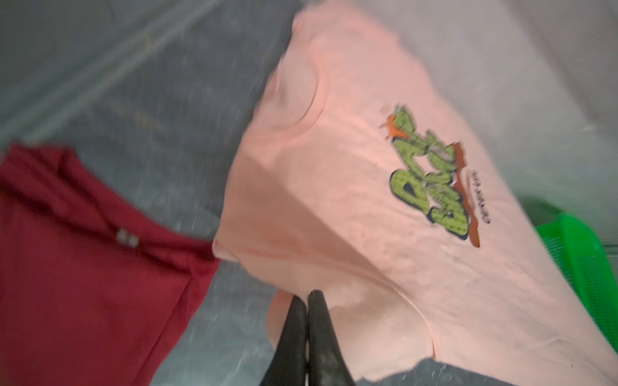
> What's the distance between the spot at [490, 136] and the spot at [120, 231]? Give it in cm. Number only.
72
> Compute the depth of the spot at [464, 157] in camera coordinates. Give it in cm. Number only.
39
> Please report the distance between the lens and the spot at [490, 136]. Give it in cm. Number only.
52
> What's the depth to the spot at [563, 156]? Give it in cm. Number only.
49
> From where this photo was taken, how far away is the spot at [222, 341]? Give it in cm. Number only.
23
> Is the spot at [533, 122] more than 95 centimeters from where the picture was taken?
no
